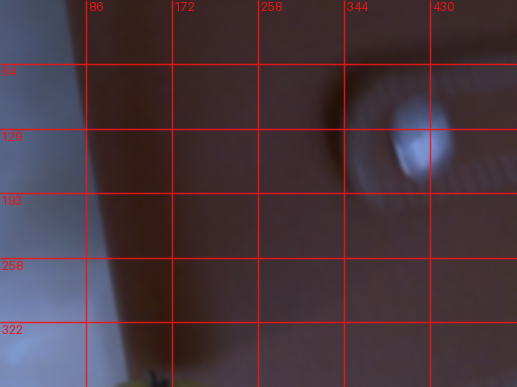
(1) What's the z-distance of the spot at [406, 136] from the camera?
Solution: 107 mm
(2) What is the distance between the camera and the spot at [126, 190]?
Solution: 100 mm
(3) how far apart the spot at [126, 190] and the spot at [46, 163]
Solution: 16 mm
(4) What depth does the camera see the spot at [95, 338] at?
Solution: 116 mm
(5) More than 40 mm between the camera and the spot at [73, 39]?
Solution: yes
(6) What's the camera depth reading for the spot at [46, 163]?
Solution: 106 mm
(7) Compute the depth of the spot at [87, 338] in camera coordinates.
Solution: 115 mm
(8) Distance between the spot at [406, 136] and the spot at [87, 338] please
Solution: 64 mm
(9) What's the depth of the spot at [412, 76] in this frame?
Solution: 106 mm
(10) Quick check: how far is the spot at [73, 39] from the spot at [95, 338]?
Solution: 53 mm
